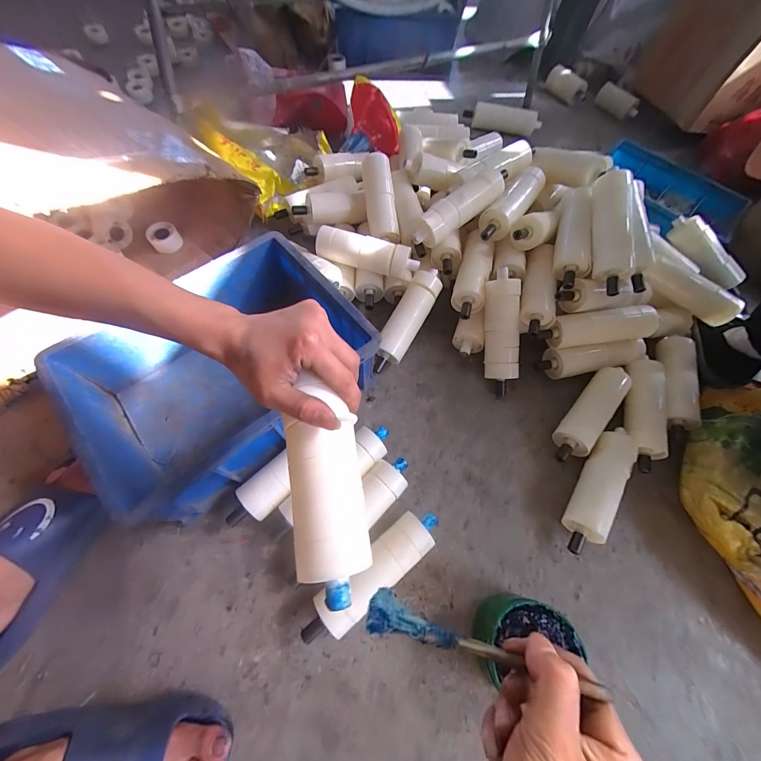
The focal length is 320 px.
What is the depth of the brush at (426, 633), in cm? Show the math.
Opposite edges: (366, 617), (605, 686)
Physical size parallel to the image plane ≈ 16.7 cm
Size in the image = √((605 - 366)² + (686 - 617)²) = 249 px
Depth = focal length × physical size / size in the image = 320 × 16.7 / 249 = 21.5 cm
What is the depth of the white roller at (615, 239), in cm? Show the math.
Opposite edges: (613, 168), (613, 296)
Physical size parallel to the image plane ≈ 22.1 cm
Size in the image = 296 - 168 = 128 px
Depth = focal length × physical size / size in the image = 320 × 22.1 / 128 = 55.2 cm
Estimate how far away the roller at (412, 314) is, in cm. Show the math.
Opposite edges: (435, 269), (375, 373)
Physical size parallel to the image plane ≈ 23.0 cm
Size in the image = √((435 - 375)² + (373 - 269)²) = 120 px
Depth = focal length × physical size / size in the image = 320 × 23.0 / 120 = 61.3 cm
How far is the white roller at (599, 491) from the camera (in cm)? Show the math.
Opposite edges: (622, 427), (575, 553)
Physical size parallel to the image plane ≈ 22.0 cm
Size in the image = √((622 - 575)² + (553 - 427)²) = 134 px
Depth = focal length × physical size / size in the image = 320 × 22.0 / 134 = 52.5 cm
